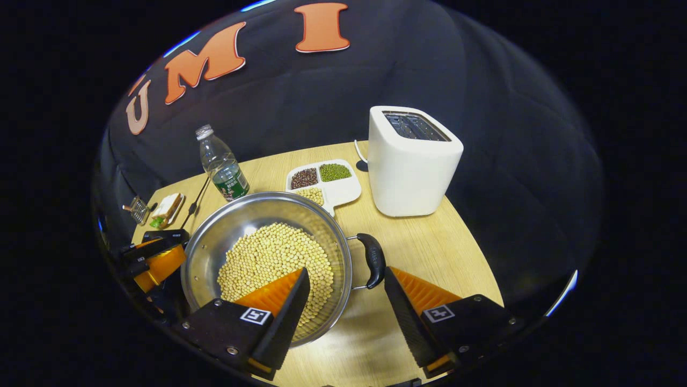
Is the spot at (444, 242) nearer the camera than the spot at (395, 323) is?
no
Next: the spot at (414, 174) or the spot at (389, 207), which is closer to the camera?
the spot at (414, 174)
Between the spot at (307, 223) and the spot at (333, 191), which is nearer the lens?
the spot at (307, 223)
